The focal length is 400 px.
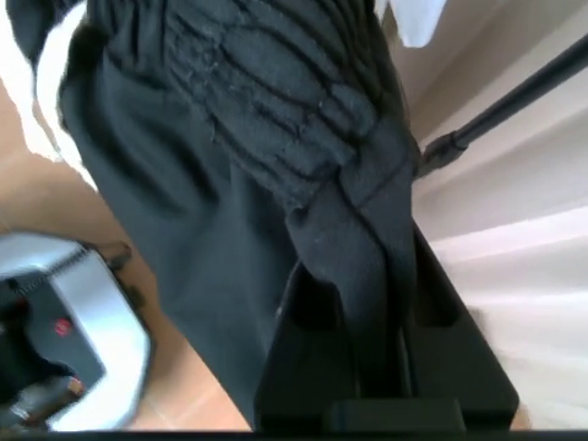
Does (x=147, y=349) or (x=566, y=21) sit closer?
(x=566, y=21)

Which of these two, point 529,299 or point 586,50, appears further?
point 529,299

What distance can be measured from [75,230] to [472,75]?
1045 millimetres

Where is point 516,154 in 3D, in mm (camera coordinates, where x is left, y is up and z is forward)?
(-402, 119, 678)

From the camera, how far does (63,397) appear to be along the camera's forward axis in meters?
0.856

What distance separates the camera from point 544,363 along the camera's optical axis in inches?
34.90

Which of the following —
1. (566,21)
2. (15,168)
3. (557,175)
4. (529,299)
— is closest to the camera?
(566,21)

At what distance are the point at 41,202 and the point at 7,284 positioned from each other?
13.37 inches

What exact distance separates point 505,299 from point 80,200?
1145mm

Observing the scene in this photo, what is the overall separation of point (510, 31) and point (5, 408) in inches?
45.17

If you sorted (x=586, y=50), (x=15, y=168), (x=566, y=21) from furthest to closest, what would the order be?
1. (x=15, y=168)
2. (x=566, y=21)
3. (x=586, y=50)

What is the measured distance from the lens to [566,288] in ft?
2.327

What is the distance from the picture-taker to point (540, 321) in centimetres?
82.8

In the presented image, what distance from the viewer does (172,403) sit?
1.099 meters

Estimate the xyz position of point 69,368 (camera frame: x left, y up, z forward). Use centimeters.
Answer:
(46.3, -30.6, 84.7)

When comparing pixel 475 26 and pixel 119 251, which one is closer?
pixel 475 26

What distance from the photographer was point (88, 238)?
1114 mm

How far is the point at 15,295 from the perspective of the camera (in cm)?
83.9

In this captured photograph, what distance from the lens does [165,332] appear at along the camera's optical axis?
110.1 cm

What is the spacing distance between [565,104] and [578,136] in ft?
0.172

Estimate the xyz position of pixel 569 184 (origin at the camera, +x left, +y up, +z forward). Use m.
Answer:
(-0.456, 0.060, 0.612)

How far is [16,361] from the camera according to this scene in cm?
84.5

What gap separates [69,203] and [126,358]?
0.508 m
